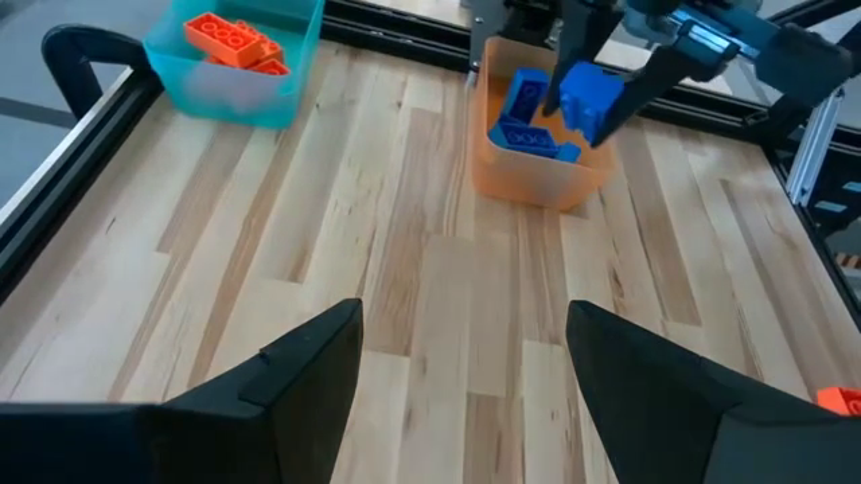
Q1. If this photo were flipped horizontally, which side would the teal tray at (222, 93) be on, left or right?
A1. right

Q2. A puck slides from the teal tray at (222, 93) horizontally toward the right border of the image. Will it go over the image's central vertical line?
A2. yes

